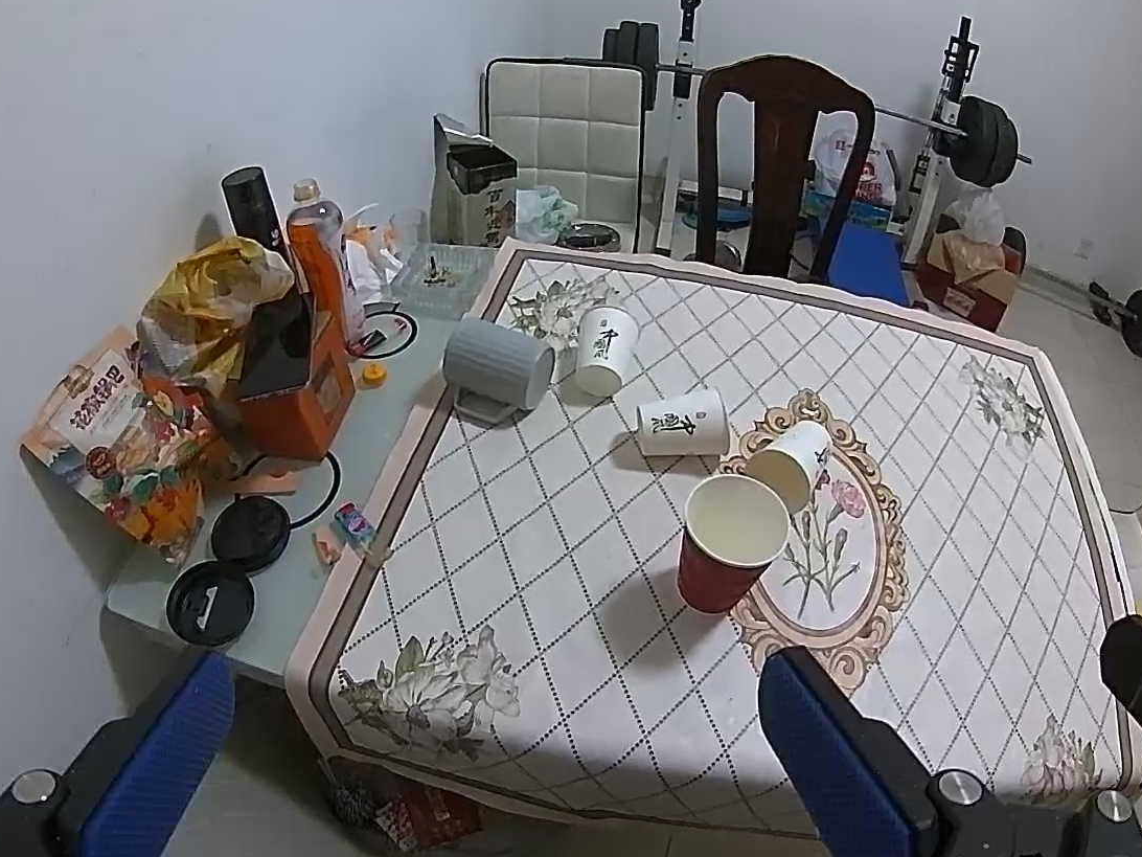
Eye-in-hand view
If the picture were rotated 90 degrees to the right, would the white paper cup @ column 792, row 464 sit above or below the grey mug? below
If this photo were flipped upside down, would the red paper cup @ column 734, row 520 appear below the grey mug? no
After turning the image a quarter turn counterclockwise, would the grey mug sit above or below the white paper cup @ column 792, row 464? below
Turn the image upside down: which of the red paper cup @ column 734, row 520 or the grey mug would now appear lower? the grey mug
